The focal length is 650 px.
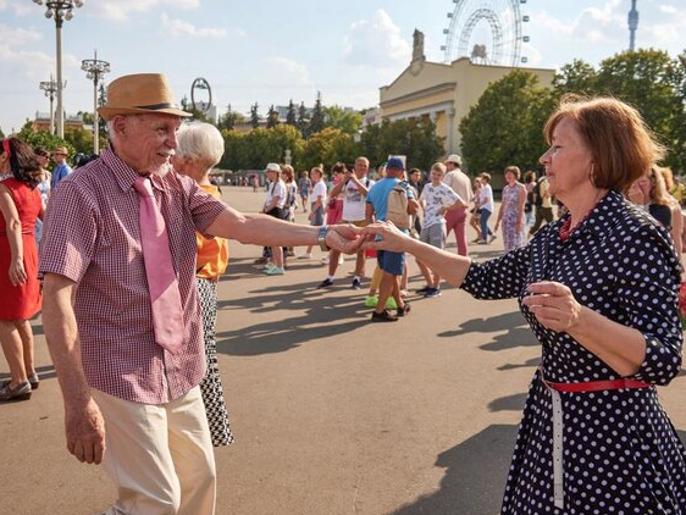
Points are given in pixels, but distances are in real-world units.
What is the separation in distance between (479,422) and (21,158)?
421 cm

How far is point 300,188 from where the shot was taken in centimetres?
3573

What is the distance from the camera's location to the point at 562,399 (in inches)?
84.3

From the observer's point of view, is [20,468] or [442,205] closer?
[20,468]

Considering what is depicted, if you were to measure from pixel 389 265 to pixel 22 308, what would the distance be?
4324 mm

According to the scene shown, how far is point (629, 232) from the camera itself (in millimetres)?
2027

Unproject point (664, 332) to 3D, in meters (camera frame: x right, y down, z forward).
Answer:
(0.95, 0.22, 1.90)

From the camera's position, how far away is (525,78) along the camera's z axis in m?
57.3

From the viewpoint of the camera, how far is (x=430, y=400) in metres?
5.37

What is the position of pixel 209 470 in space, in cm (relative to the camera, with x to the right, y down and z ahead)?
(-55, 88, 270)

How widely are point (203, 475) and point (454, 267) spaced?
1345 millimetres

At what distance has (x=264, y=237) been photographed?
3.03m

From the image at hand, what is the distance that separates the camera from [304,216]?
27305 mm

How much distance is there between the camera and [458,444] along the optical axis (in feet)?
14.7

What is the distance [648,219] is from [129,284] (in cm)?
183

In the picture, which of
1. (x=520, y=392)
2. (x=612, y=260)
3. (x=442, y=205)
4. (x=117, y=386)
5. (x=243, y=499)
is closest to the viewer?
(x=612, y=260)

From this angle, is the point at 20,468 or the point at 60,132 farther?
the point at 60,132

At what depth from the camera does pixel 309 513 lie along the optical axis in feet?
11.8

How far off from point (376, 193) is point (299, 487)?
5397mm

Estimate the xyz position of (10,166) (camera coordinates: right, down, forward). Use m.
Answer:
(-2.73, -0.75, 5.36)

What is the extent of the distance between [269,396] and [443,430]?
61.7 inches

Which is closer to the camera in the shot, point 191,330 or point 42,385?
point 191,330

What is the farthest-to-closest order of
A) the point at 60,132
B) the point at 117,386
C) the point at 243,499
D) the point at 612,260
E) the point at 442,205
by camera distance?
1. the point at 60,132
2. the point at 442,205
3. the point at 243,499
4. the point at 117,386
5. the point at 612,260
